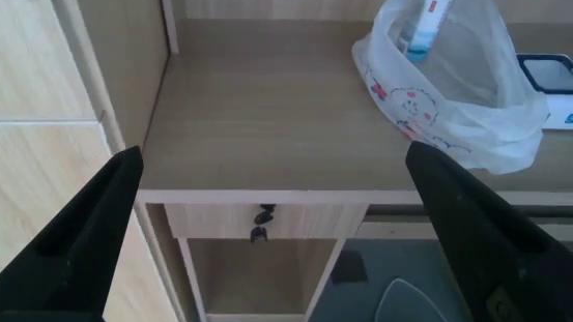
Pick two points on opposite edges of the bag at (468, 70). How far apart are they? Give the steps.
Physical span ≈ 21.5 cm
Edges: (386, 116), (513, 46)
Span in the image = sqrt((513 - 386)^2 + (116 - 46)^2) = 145 px
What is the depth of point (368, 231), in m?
0.534
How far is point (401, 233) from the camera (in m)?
0.540
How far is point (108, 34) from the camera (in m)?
0.353
